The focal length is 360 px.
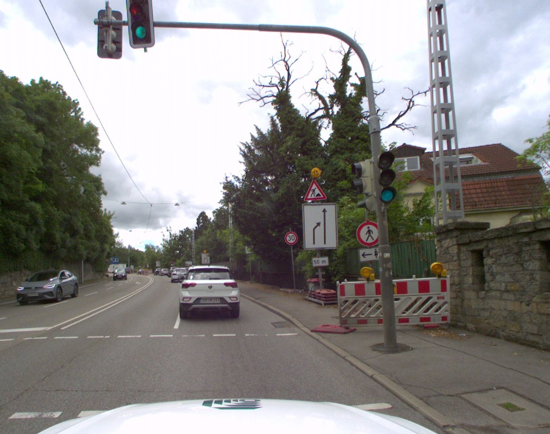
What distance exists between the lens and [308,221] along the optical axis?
42.7 ft

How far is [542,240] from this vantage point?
19.1 ft

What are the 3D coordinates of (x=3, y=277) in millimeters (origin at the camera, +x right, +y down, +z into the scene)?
(-15881, 3384, 18505)

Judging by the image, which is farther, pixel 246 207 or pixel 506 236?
pixel 246 207

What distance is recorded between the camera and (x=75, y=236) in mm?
29294

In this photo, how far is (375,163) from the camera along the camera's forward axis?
6405 mm

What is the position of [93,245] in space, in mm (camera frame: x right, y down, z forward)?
(-19149, 2886, 34977)

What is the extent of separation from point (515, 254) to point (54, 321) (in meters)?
10.9

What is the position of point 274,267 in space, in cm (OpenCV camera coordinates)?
(-18, 321, 2241)

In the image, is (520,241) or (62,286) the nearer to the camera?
(520,241)

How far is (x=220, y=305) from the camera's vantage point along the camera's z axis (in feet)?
30.2

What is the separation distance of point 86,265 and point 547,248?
41.8m

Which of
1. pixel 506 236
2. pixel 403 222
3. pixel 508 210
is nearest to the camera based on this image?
pixel 506 236

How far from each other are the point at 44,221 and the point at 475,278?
24.7 meters

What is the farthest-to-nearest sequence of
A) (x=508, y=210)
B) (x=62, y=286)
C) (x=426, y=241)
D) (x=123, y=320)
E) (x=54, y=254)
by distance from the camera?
(x=54, y=254), (x=508, y=210), (x=62, y=286), (x=123, y=320), (x=426, y=241)

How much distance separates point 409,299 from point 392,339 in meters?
3.34

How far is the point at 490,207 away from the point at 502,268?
1846 centimetres

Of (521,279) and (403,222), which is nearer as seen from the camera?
(521,279)

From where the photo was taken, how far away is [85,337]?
6.86 meters

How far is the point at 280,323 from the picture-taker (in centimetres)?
910

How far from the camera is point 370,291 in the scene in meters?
7.58

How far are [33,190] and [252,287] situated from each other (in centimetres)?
1502

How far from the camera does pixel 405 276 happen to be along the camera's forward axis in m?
9.11
